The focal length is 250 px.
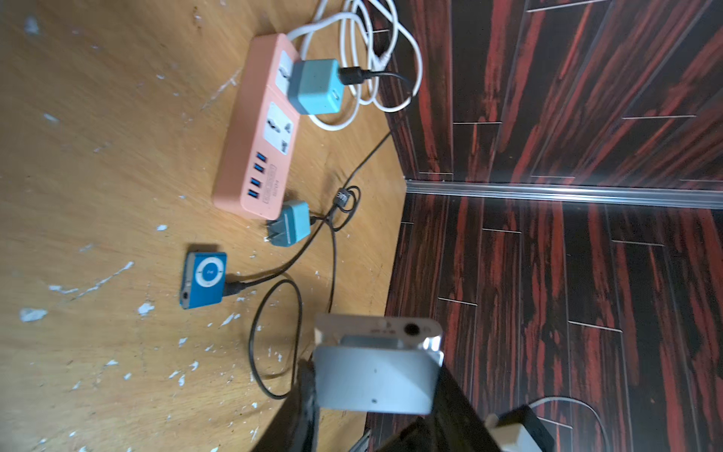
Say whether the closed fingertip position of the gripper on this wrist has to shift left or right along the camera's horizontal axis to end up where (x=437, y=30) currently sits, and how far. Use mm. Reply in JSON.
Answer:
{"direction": "right", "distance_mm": 116}

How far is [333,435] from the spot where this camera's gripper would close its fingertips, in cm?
51.5

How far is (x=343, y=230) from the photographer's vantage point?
0.45 meters

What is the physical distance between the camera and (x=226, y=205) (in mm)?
212

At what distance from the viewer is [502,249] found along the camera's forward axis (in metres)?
0.77

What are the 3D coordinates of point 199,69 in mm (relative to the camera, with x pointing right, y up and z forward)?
(-130, 114, 192)

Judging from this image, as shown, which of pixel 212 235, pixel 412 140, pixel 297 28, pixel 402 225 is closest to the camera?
pixel 212 235

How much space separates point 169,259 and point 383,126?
1.672ft

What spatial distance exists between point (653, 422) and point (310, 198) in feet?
2.83

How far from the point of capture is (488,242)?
31.12 inches

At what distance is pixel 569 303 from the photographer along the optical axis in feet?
2.23

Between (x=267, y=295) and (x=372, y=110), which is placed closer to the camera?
(x=267, y=295)

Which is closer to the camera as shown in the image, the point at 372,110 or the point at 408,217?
the point at 372,110

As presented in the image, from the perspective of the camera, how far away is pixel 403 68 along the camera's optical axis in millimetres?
511

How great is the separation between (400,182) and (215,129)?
62.7cm

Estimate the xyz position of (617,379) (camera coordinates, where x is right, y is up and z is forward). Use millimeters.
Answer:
(587, -333, 600)

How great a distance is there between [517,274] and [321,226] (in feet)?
2.08

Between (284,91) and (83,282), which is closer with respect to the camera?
(83,282)

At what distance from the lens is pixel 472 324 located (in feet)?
2.36

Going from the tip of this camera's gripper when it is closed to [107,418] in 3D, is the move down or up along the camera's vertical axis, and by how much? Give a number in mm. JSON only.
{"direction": "down", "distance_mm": 61}

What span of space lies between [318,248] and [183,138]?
22.1cm

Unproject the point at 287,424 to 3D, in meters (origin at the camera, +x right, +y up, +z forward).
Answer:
(-0.022, -0.048, 0.067)

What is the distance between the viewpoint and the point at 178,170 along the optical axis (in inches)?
7.34

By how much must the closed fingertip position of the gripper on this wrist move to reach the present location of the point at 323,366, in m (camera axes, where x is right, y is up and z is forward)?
(-0.015, 0.009, -0.014)

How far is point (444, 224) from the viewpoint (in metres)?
0.85

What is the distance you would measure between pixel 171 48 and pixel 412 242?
29.63 inches

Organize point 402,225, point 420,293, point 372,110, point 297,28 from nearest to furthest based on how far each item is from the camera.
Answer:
point 297,28 → point 372,110 → point 420,293 → point 402,225
